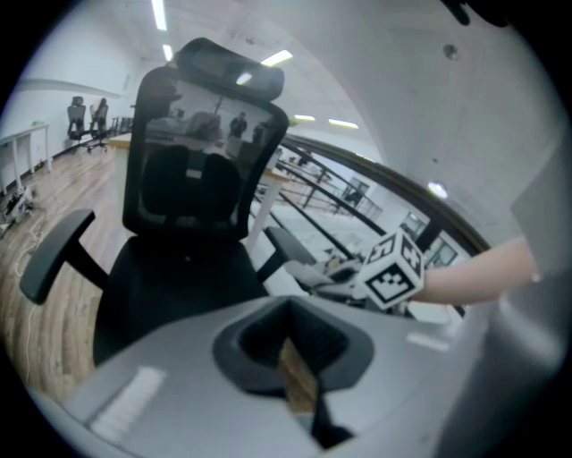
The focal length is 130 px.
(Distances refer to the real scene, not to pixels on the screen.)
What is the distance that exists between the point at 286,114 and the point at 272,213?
0.684 m

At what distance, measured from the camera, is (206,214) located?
0.425 meters

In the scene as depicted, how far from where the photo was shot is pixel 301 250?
391 mm

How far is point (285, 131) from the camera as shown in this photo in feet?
1.437

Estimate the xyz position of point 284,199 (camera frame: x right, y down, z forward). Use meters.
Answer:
(-0.011, -0.201, 0.905)

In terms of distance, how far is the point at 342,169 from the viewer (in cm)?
472.2

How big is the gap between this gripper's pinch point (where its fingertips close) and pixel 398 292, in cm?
14.1

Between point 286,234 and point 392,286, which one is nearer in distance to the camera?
point 392,286

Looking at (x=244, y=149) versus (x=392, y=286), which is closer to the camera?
(x=392, y=286)

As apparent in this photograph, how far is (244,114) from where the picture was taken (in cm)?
35.4

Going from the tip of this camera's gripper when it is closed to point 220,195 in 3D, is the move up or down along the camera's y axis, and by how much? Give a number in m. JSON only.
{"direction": "up", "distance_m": 0.168}

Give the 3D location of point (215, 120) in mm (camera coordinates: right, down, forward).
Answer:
(-218, -338, 320)

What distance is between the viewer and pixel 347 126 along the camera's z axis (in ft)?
12.732

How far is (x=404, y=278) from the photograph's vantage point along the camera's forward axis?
12.7 centimetres

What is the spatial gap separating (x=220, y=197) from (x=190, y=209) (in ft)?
0.354

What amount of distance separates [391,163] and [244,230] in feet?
15.061

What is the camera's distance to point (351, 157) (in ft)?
1.768

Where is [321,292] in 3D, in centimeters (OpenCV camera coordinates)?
(7.0, 12.6, 25.1)

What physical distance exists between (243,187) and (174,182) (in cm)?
22.5

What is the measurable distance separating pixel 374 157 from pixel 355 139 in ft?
3.178

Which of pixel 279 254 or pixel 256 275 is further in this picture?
pixel 256 275

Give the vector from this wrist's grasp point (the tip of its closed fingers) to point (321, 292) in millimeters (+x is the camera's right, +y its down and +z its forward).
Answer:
(63, 76, 143)

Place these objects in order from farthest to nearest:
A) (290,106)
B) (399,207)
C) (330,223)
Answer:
(399,207) > (290,106) > (330,223)

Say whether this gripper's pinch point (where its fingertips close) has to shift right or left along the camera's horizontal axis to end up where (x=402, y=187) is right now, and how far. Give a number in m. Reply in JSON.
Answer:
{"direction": "right", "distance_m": 0.430}

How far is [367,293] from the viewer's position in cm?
17.0

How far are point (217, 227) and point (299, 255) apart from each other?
0.324m

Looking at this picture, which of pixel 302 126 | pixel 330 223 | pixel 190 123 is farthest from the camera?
pixel 302 126
